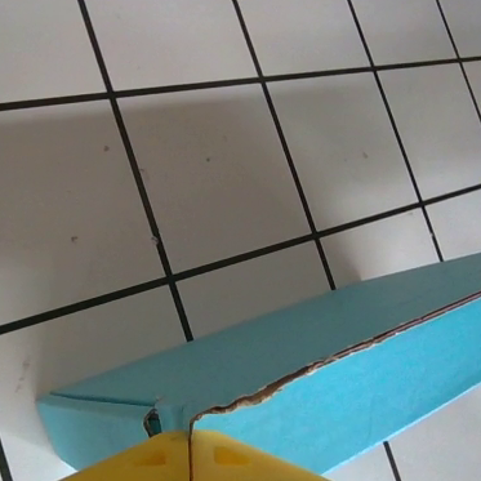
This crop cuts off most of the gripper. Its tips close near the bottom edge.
[request] Along the tool's pointing axis, how far past the tip is the teal box at pixel column 312, row 382? [m] Return JSON.
[reply] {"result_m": 0.024}
[request] How much lateral travel brings the tool tip in line with the teal box at pixel column 312, row 382? [m] Return JSON. Count right as positive.
[reply] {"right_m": 0.029}
